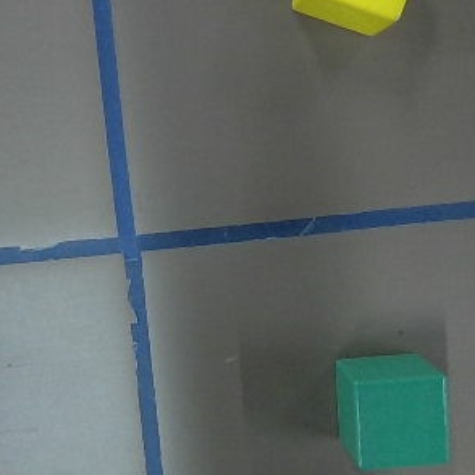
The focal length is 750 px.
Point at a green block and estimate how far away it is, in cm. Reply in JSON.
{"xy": [393, 398], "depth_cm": 39.6}
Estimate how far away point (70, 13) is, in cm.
41.4
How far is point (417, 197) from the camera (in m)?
0.430
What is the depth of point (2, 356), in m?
0.444
